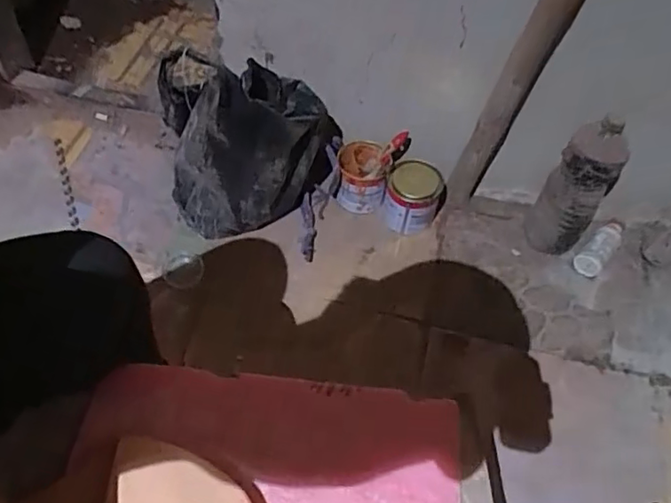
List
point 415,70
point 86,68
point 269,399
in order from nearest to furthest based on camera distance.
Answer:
1. point 269,399
2. point 415,70
3. point 86,68

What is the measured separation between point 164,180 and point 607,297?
2.944 feet

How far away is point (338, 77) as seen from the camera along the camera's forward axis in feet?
3.631

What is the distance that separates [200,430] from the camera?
1.724 ft

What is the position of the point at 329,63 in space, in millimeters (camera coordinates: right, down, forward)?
(-11, -344, 1079)

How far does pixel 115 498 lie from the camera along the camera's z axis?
1.507 feet

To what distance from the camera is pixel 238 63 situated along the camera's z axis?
1196 mm

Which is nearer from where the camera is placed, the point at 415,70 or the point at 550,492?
the point at 550,492

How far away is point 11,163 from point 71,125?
0.163m

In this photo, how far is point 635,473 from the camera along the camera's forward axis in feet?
3.116

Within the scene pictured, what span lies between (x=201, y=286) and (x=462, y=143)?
0.584 m

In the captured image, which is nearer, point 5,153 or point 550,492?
point 550,492

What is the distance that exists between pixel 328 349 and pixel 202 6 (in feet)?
3.548

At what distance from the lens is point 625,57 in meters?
0.967

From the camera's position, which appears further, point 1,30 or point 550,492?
point 1,30

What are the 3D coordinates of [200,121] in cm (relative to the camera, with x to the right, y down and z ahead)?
(-22.4, -21.4, 97.0)

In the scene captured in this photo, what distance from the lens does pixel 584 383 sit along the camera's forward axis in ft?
3.384

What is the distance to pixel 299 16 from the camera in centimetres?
99.8

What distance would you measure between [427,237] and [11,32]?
993mm

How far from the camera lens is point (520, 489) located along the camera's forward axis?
925 mm

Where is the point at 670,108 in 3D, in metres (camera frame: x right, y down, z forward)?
(0.569, -0.244, 1.024)

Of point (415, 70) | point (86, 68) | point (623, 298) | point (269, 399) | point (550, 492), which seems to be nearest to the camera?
point (269, 399)

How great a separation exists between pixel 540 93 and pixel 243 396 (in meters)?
0.793
